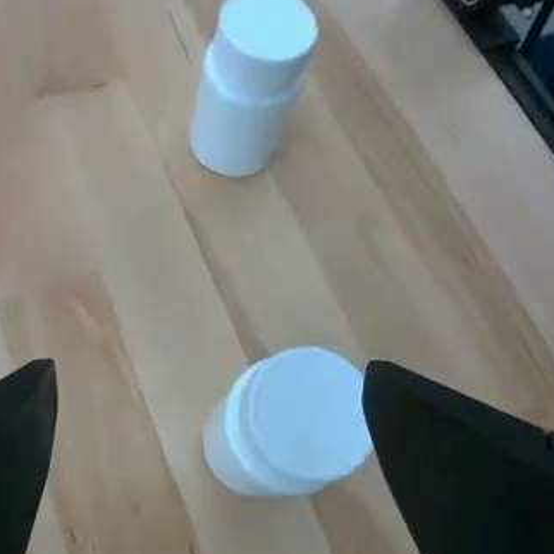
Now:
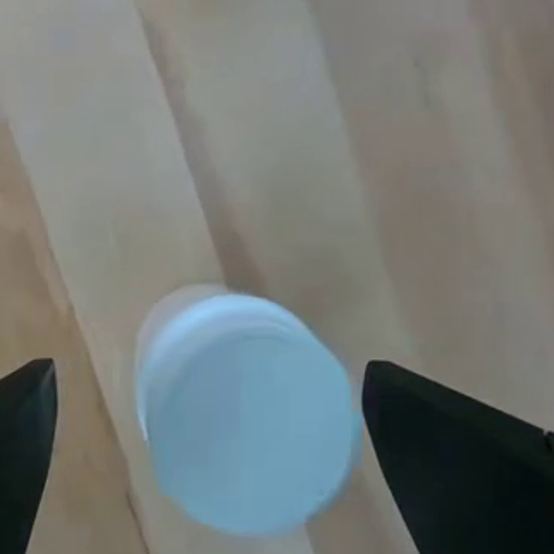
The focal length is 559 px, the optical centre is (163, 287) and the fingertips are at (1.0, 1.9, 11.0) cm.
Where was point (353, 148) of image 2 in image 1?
[330, 283]
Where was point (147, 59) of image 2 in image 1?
[187, 231]
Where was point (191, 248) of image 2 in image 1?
[228, 353]
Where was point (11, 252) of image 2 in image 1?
[98, 354]
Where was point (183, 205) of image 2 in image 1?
[219, 323]
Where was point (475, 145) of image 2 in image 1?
[409, 277]
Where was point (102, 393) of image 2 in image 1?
[165, 455]
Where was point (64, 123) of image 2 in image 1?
[136, 272]
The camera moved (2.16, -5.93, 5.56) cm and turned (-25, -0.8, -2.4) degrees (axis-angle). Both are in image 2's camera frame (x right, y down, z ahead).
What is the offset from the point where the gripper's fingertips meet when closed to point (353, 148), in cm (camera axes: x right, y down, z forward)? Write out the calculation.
Same point in image 1: (330, 283)
Lens distortion: small
With the camera's turn undone = (330, 283) rotated by (25, 0.8, 2.4) degrees = (362, 29)
Shift in y = 29 - 148 = -119 px
Pixels from centre = 29 - 287 = -258 px
Depth = (focal length × move down - pixels from centre × move ahead) / shift = (559 × (-5.93) - (-258) × 5.56) / (-119) = (-3314.87 - (-1434.48)) / (-119) = -1880.39 / (-119) = 15.8 cm
Right of the camera = (x - centre x) × depth / focal length = (353 - 163) × 15.8 / 559 = 5.4 cm
Down from the camera = (y - centre y) × depth / focal length = (148 - 287) × 15.8 / 559 = -3.9 cm
From the fingertips = (right, down, depth) - fingertips = (5.4, -3.9, 15.8) - (1.0, 1.9, 11.0) = (4.4, -5.8, 4.8) cm
If I closed now, would that point be between the fingertips? no
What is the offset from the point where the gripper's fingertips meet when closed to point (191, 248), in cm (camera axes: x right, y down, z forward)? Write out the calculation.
Same point in image 1: (228, 353)
Lens distortion: small
With the camera's turn undone = (228, 353) rotated by (25, 0.8, 2.4) degrees = (242, 106)
Shift in y = 106 - 248 = -142 px
Pixels from centre = 106 - 287 = -181 px
Depth = (focal length × move down - pixels from centre × move ahead) / shift = (559 × (-5.93) - (-181) × 5.56) / (-142) = (-3314.87 - (-1006.36)) / (-142) = -2308.51 / (-142) = 16.3 cm
Right of the camera = (x - centre x) × depth / focal length = (191 - 163) × 16.3 / 559 = 0.8 cm
Down from the camera = (y - centre y) × depth / focal length = (248 - 287) × 16.3 / 559 = -1.1 cm
From the fingertips = (right, down, depth) - fingertips = (0.8, -1.1, 16.3) - (1.0, 1.9, 11.0) = (-0.2, -3.0, 5.3) cm
If I closed now, would that point be between the fingertips? no
